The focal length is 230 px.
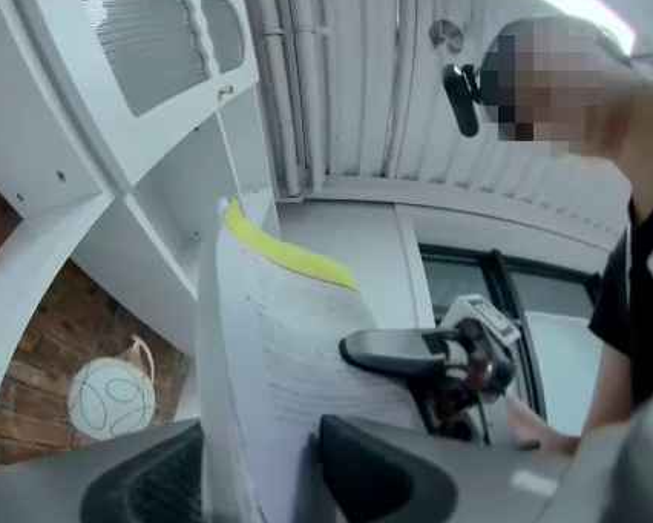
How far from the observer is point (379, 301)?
137.2 cm

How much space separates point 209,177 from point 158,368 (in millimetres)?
656

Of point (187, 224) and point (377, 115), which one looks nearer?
point (187, 224)

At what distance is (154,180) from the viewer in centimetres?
52.1

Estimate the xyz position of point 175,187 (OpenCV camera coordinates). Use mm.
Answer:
(-409, -225, 557)

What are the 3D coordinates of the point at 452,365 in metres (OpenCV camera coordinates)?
(0.108, 0.081, 0.176)

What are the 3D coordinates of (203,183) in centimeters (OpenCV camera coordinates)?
(-31.9, -22.3, 56.0)

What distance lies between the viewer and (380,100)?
5.239 feet

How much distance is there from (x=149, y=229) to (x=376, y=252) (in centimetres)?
149.4

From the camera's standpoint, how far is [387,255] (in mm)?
1627

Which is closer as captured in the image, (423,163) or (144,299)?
(144,299)

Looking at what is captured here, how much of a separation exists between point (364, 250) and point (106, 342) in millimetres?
1508

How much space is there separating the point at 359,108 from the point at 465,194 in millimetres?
1162

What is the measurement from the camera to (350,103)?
1614mm

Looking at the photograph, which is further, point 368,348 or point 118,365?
point 118,365

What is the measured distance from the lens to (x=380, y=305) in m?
1.352

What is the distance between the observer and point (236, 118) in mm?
715

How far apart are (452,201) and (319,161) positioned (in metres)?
1.191

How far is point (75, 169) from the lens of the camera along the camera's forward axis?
150mm

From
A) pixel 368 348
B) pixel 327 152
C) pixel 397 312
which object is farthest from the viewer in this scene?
pixel 327 152

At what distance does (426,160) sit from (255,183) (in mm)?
1604

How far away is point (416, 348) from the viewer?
0.169 meters

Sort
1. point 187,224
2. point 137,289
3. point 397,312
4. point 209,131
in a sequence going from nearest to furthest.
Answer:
point 137,289 → point 209,131 → point 187,224 → point 397,312
